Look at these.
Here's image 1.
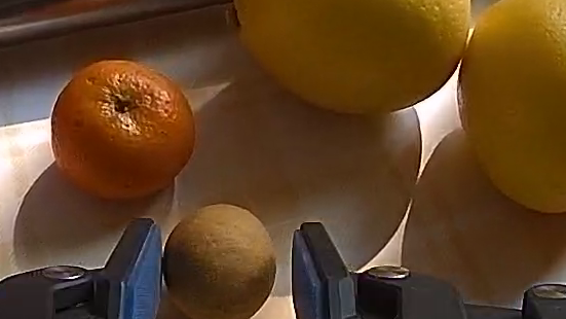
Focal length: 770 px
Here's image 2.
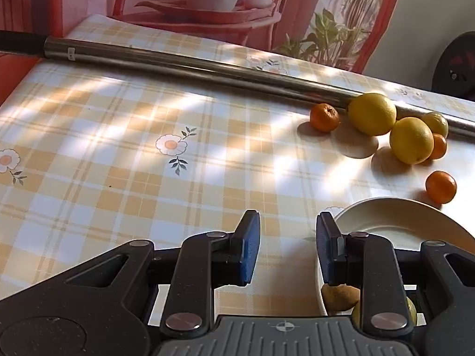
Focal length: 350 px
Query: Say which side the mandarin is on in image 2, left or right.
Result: Right
